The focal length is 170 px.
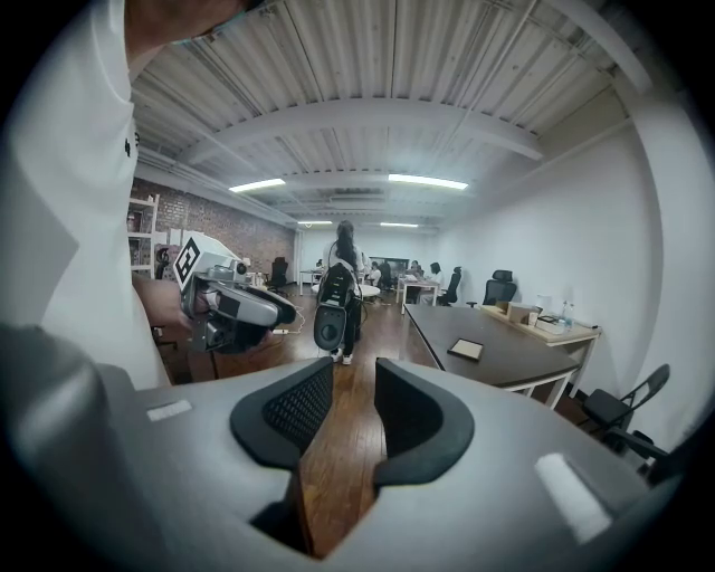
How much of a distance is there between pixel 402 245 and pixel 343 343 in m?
4.185

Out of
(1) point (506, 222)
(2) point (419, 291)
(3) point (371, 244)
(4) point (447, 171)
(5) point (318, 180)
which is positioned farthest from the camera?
(3) point (371, 244)

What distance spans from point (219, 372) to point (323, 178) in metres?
3.338

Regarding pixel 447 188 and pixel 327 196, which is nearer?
pixel 447 188

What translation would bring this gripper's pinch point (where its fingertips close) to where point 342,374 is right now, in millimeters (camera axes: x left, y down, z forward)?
(145, 842, 1396)

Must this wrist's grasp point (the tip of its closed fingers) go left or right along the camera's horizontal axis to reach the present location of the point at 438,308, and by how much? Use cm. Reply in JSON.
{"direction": "right", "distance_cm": 72.8}

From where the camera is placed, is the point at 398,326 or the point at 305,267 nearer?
the point at 398,326

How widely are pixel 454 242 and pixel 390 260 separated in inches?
77.32

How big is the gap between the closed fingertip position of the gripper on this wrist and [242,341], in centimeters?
19.3

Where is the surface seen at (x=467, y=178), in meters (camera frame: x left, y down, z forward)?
(-2.025, -1.923, 2.523)

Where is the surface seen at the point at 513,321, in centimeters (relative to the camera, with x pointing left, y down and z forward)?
(-124.0, 31.5, 105.4)

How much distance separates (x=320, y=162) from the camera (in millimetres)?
2555

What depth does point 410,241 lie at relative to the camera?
202.62 inches

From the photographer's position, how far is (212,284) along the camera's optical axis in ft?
0.570

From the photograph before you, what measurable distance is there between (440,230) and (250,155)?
16.605 ft

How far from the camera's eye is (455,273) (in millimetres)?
3566

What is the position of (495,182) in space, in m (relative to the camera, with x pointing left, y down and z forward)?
(-2.302, -1.666, 2.127)

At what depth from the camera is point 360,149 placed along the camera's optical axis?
7.077 feet

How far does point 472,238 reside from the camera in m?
3.088

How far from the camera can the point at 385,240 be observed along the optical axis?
17.137 ft

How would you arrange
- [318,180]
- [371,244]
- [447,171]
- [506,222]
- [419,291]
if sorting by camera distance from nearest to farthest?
[506,222] → [447,171] → [318,180] → [419,291] → [371,244]

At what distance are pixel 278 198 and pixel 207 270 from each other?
16.303 ft

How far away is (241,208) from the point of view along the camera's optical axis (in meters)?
3.363

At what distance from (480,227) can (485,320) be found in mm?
2494

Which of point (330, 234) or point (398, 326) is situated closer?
point (398, 326)

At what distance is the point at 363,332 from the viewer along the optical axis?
99.55 inches

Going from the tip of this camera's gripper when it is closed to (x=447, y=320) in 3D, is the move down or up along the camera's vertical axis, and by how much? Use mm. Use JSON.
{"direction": "down", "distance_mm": 225}
